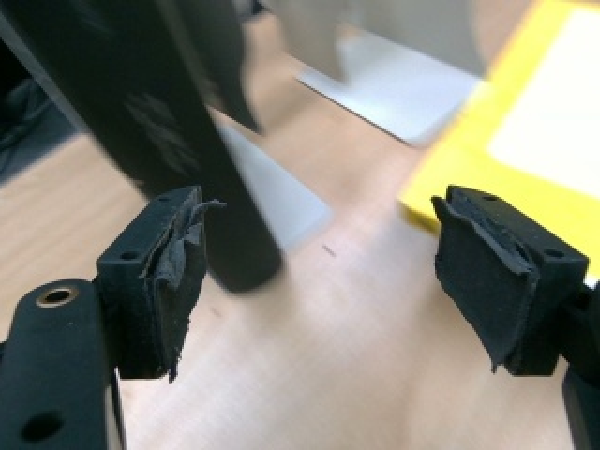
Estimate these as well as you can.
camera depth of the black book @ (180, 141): 6.0 inches
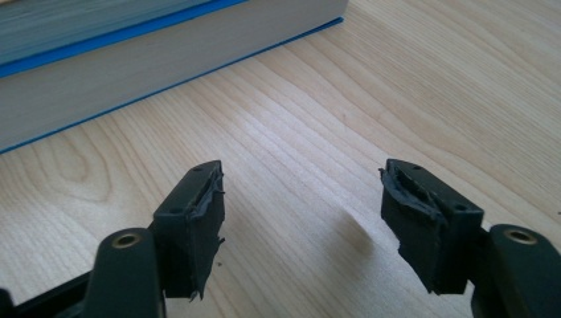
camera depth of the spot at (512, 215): 4.9 inches
